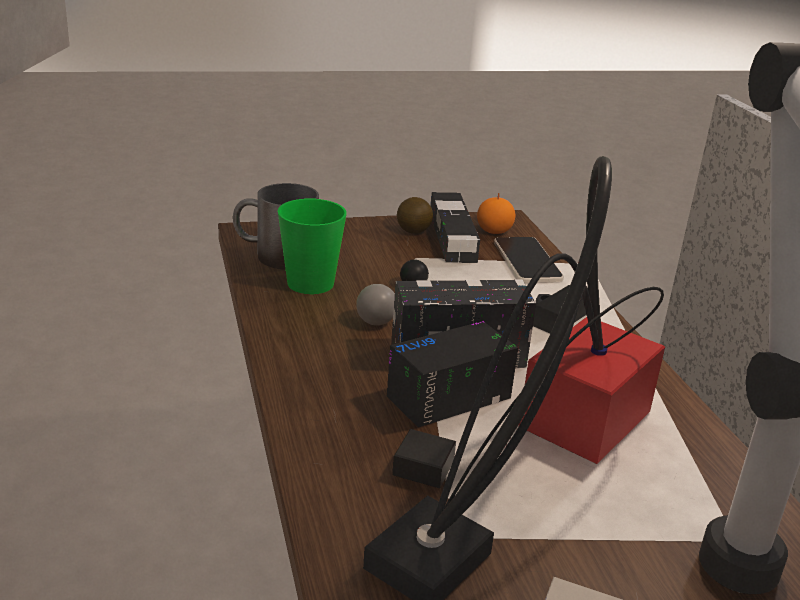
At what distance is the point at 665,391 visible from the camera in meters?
1.091

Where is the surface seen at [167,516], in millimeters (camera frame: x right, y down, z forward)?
(-512, 476, 2032)

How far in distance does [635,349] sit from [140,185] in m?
3.056

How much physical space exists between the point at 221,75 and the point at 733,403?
13.925 ft

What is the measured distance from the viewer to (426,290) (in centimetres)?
108.4

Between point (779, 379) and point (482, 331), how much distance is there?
0.390 metres

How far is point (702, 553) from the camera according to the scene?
830 mm

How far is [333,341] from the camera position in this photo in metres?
1.142

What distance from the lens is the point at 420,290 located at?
3.552 ft

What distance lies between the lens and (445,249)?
1.364 meters

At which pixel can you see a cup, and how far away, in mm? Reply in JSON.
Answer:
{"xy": [311, 243], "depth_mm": 1201}

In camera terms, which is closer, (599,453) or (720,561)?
(720,561)

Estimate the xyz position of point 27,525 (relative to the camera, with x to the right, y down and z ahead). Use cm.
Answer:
(-79.9, 48.3, 197.9)

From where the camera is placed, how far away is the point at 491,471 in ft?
2.495

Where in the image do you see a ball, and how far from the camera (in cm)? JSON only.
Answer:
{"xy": [414, 215], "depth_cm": 141.1}

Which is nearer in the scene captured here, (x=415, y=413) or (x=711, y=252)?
(x=415, y=413)

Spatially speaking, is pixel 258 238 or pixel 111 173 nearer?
pixel 258 238

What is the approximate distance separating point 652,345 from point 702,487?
0.524ft

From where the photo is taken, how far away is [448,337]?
1.031 meters
